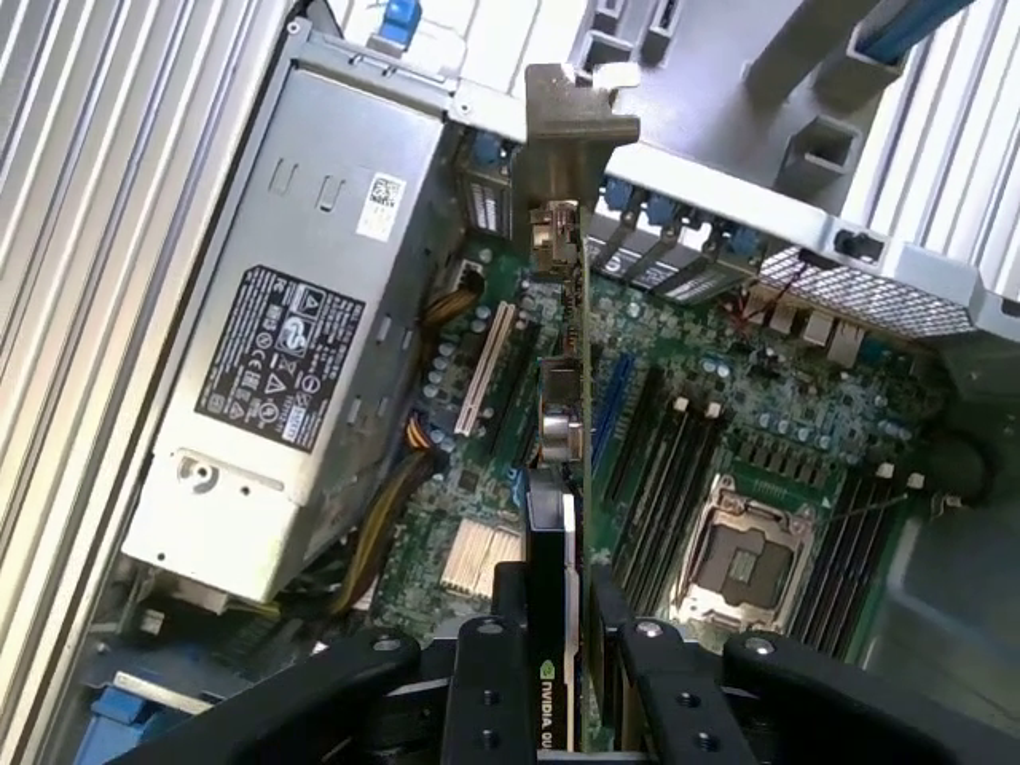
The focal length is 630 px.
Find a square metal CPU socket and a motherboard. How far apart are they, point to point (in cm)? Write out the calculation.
Square metal CPU socket: pixel (745, 561), depth ≈ 39.6 cm
Motherboard: pixel (756, 434), depth ≈ 39.8 cm
Offset across the image ≈ 8.1 cm
Depth offset = 39.8 - 39.6 = 0.2 cm
Straight-line distance = √(offset across the image² + depth offset²) = √(8.1² + 0.2²) = 8.1 cm
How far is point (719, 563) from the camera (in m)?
0.396
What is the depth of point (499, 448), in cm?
39.3
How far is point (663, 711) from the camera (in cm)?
8.5
